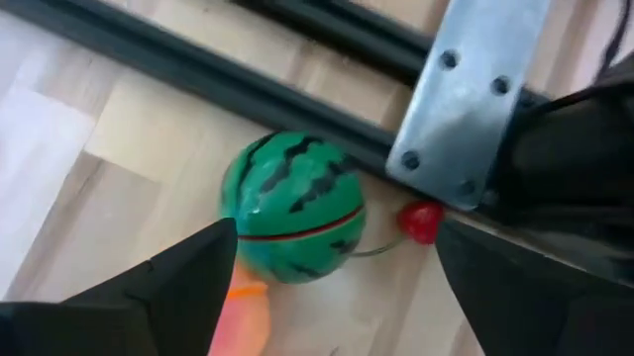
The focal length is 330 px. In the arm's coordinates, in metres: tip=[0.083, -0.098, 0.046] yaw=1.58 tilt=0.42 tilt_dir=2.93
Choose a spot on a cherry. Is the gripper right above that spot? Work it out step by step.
Cherry: pixel (423, 220)
Going straight down, the gripper lands at: (342, 228)
Offset right in the image ≈ 0.048 m
Offset up in the image ≈ 0.000 m
Image right, in the arm's axes = (cos(yaw), sin(yaw)) = (cos(1.58), sin(1.58)) = (-0.009, 1.000)
Image up, in the arm's axes = (-sin(yaw), cos(yaw)) = (-1.000, -0.009)
Move = offset right × image right + offset up × image up = 0.048 × (-0.009, 1.000) + 0.000 × (-1.000, -0.009) = (0.000, 0.048) m
New position = tip + move = (0.083, -0.098) + (0.000, 0.048) = (0.083, -0.050) m
Length of the move = √(0.000² + 0.048²) = 0.048 m
Lined up (within 0.02 m)? 0.048 ≥ 0.02, so no
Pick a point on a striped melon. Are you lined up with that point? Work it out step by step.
Striped melon: pixel (292, 207)
Going straight down, the gripper lands at: (342, 228)
Offset right in the image ≈ -0.018 m
Offset up in the image ≈ 0.008 m
Image right, in the arm's axes = (cos(yaw), sin(yaw)) = (cos(1.58), sin(1.58)) = (-0.009, 1.000)
Image up, in the arm's axes = (-sin(yaw), cos(yaw)) = (-1.000, -0.009)
Move = offset right × image right + offset up × image up = -0.018 × (-0.009, 1.000) + 0.008 × (-1.000, -0.009) = (-0.008, -0.018) m
New position = tip + move = (0.083, -0.098) + (-0.008, -0.018) = (0.075, -0.116) m
Length of the move = √((-0.008)² + (-0.018)²) = 0.01970 m
Lined up (within 0.02 m)? 0.01970 < 0.02, so yes
